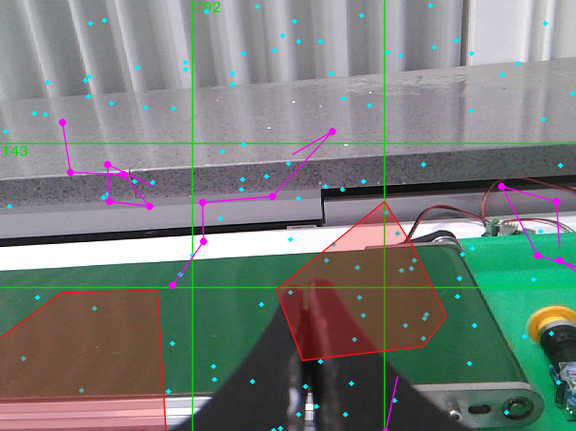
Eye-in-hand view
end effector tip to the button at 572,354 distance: 28.7 centimeters
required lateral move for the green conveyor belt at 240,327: left
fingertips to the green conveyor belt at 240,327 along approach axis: 16.7 centimeters
